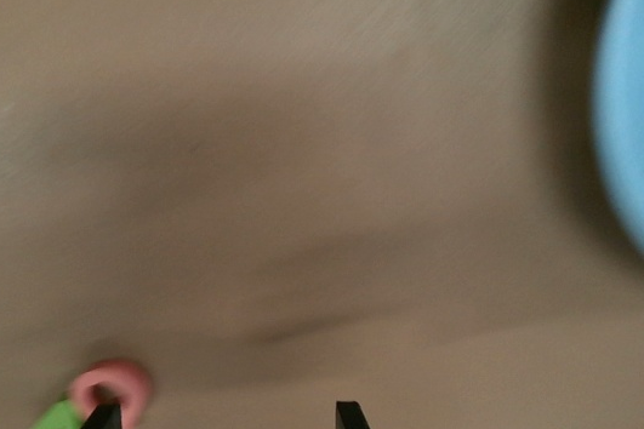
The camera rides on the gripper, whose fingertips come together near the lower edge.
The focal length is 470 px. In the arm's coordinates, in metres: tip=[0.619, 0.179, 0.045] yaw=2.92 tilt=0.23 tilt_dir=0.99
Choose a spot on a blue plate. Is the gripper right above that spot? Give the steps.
Blue plate: at (617, 99)
Going straight down, the gripper lands at: (242, 345)
Offset right in the image: about 0.125 m
Offset up in the image: about 0.105 m
Image right, in the arm's axes = (cos(yaw), sin(yaw)) = (cos(2.92), sin(2.92)) = (-0.976, 0.220)
Image up, in the arm's axes = (-sin(yaw), cos(yaw)) = (-0.220, -0.976)
Move = offset right * image right + offset up * image up = 0.125 * (-0.976, 0.220) + 0.105 * (-0.220, -0.976) = (-0.145, -0.075) m
Target = tip + move = (0.619, 0.179) + (-0.145, -0.075) = (0.474, 0.104) m
Distance to move = sqrt((-0.145)^2 + (-0.075)^2) = 0.163 m
Lined up (within 0.02 m)? 0.163 >= 0.02, so no
